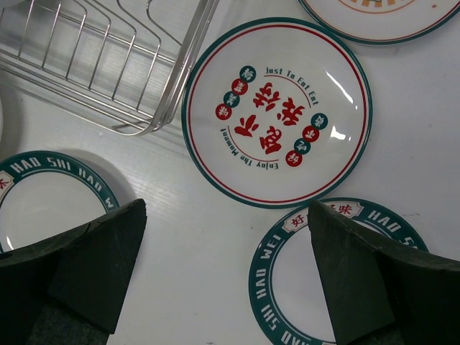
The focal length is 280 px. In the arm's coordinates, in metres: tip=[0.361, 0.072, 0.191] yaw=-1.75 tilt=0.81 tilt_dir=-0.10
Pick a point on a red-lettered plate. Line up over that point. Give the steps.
Red-lettered plate: at (277, 116)
Where the gripper would land: (245, 177)
Error right in the image ≈ 0.035 m
Error up in the image ≈ 0.069 m
Image right, in the arm's axes = (cos(yaw), sin(yaw)) = (cos(-1.75), sin(-1.75)) = (-0.178, -0.984)
Image up, in the arm's axes = (-sin(yaw), cos(yaw)) = (0.984, -0.178)
Move = error right × image right + error up × image up = 0.035 × (-0.178, -0.984) + 0.069 × (0.984, -0.178) = (0.062, -0.047) m
New position = tip + move = (0.361, 0.072) + (0.062, -0.047) = (0.423, 0.025) m
Distance to move = √(0.062² + (-0.047)²) = 0.078 m
Lined up before the move (within 0.02 m)? 0.078 ≥ 0.02, so no
